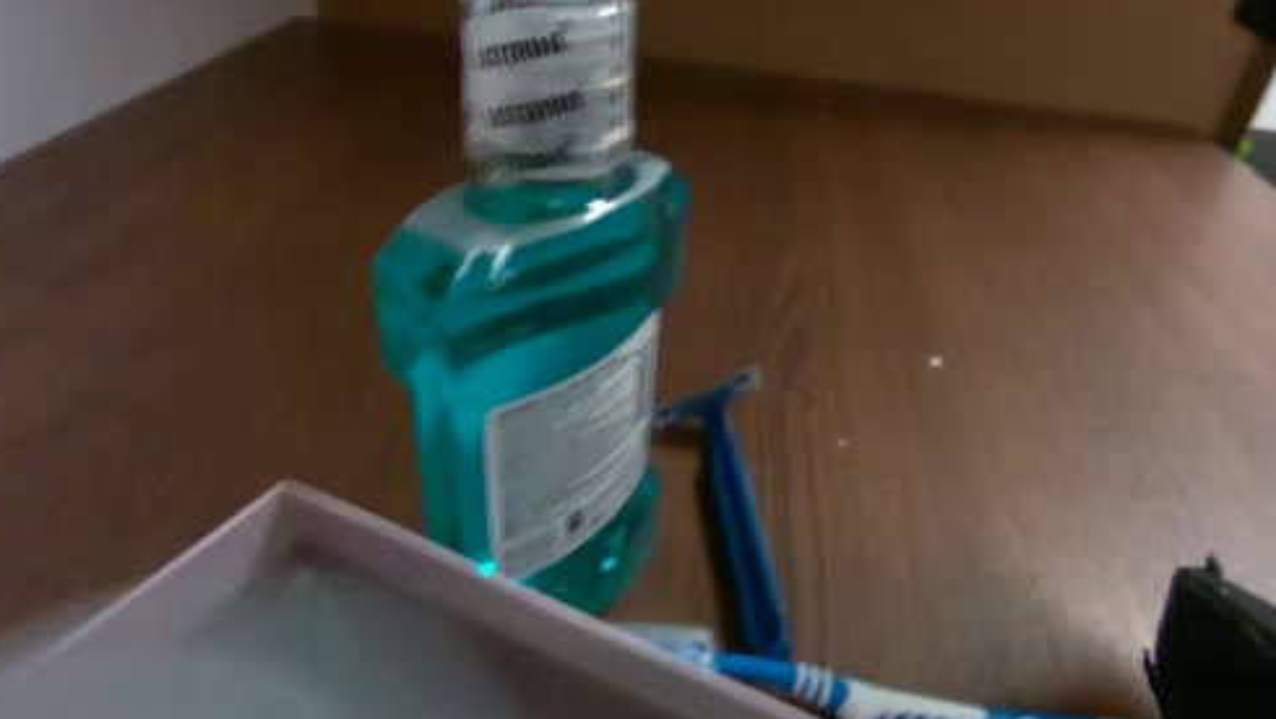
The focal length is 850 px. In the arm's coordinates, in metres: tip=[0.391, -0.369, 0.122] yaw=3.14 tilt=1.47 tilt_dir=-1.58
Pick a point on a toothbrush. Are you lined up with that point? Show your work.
Toothbrush: at (868, 707)
Going straight down, the gripper lands: below the picture
Error right in the picture ≈ 0.042 m
Error up in the picture ≈ 0.074 m
Picture right, in the arm's axes = (cos(yaw), sin(yaw)) = (cos(3.14), sin(3.14)) = (-1.000, 0.002)
Picture up, in the arm's axes = (-sin(yaw), cos(yaw)) = (-0.002, -1.000)
Move = error right · picture right + error up · picture up = 0.042 · (-1.000, 0.002) + 0.074 · (-0.002, -1.000) = (-0.042, -0.074) m
Target = tip + move = (0.391, -0.369) + (-0.042, -0.074) = (0.349, -0.443) m
Length of the move = √((-0.042)² + (-0.074)²) = 0.085 m
Lined up (within 0.02 m)? 0.085 ≥ 0.02, so no
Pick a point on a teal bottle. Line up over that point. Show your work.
Teal bottle: at (527, 269)
Going straight down, the gripper lands: below the picture
Error right in the picture ≈ -0.044 m
Error up in the picture ≈ 0.082 m
Picture right, in the arm's axes = (cos(yaw), sin(yaw)) = (cos(3.14), sin(3.14)) = (-1.000, 0.002)
Picture up, in the arm's axes = (-sin(yaw), cos(yaw)) = (-0.002, -1.000)
Move = error right · picture right + error up · picture up = -0.044 · (-1.000, 0.002) + 0.082 · (-0.002, -1.000) = (0.044, -0.082) m
Target = tip + move = (0.391, -0.369) + (0.044, -0.082) = (0.435, -0.451) m
Length of the move = √(0.044² + (-0.082)²) = 0.093 m
Lined up already (within 0.02 m)? 0.093 ≥ 0.02, so no
